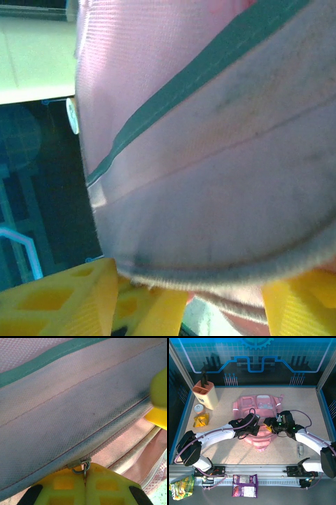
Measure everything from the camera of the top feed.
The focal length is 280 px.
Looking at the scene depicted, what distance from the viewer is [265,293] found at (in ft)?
0.279

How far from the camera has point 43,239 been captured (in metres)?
0.687

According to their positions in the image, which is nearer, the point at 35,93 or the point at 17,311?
the point at 17,311

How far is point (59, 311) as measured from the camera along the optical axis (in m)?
0.062

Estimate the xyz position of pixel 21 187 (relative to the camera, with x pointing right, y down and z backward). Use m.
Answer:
(-0.351, 0.047, -0.679)

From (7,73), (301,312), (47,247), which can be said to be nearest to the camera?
(301,312)

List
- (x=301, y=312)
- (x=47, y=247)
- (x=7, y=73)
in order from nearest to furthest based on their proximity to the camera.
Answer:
(x=301, y=312)
(x=7, y=73)
(x=47, y=247)

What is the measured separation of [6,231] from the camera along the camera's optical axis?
658mm

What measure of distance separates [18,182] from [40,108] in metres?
0.192

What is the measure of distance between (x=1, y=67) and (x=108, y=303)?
1.521 ft

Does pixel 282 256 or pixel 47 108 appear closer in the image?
pixel 282 256

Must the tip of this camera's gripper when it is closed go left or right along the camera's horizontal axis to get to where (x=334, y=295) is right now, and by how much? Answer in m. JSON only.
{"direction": "right", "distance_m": 0.036}

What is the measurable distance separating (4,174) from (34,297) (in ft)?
2.270

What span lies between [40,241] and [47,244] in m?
0.017

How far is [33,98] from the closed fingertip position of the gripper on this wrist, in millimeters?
476

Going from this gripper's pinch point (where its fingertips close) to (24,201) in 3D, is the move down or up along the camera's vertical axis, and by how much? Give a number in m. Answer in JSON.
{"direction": "down", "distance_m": 0.045}

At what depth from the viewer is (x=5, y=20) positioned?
43.0cm

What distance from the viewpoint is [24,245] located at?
2.196ft

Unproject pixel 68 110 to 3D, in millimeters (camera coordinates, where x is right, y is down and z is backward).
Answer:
(-213, -124, -600)

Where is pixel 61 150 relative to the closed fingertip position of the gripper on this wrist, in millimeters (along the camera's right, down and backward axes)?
(-280, -82, -632)

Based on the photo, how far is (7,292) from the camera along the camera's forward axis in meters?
0.071

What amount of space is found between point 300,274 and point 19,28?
510mm

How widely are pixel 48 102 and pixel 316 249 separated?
0.768 metres

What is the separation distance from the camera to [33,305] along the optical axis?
0.233 feet

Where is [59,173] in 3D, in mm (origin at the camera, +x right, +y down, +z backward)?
(-275, 15, -716)

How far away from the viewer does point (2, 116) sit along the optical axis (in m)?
0.678

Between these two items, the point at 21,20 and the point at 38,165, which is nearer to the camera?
the point at 21,20
